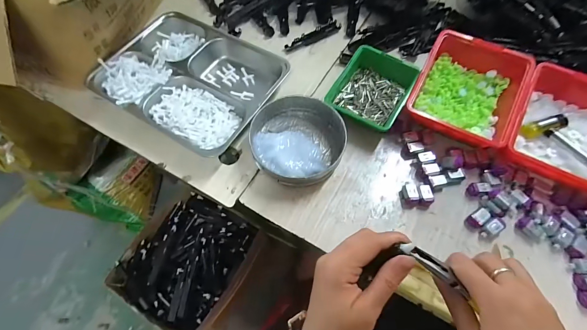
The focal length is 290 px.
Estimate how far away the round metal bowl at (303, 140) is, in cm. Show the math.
Endpoints: (248, 138), (347, 138)
Actual size ≈ 15.1 cm
Size in pixels = 347 − 248 = 99 px
Depth = focal length × actual size / size in pixels = 290 × 15.1 / 99 = 44.2 cm
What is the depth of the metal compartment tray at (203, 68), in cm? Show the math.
Endpoints: (94, 68), (240, 154)
Actual size ≈ 29.2 cm
Size in pixels = √((240 − 94)² + (154 − 68)²) = 169 px
Depth = focal length × actual size / size in pixels = 290 × 29.2 / 169 = 50.1 cm
